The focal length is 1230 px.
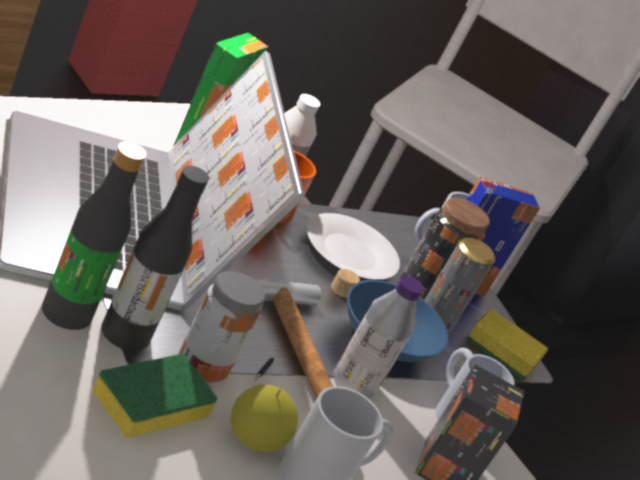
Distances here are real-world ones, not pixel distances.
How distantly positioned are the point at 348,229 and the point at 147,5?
4.599ft

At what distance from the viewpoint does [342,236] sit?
70.02 inches

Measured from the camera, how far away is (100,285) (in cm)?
136.2

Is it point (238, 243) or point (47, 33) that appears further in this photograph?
point (47, 33)

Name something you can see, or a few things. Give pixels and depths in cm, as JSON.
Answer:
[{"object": "jar", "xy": [223, 325], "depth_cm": 135.6}, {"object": "mug", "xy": [332, 445], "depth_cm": 127.9}]

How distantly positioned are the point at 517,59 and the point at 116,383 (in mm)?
3497

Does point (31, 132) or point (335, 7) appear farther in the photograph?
point (335, 7)

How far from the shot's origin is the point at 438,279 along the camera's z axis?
1.67 metres

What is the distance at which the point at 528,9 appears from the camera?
9.143 ft

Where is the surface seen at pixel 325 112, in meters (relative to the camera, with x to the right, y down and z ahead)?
(0.016, -0.367, 3.554)

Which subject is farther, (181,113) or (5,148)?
(181,113)

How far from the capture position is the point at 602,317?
322.9cm

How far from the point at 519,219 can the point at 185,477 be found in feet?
2.24

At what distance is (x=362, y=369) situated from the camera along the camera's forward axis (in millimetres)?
1479

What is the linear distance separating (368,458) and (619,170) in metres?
1.79

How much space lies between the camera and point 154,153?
1.73m

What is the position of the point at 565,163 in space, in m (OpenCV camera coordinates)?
(0.553, -0.172, 2.779)

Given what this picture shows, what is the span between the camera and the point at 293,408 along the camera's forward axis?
1.34 m
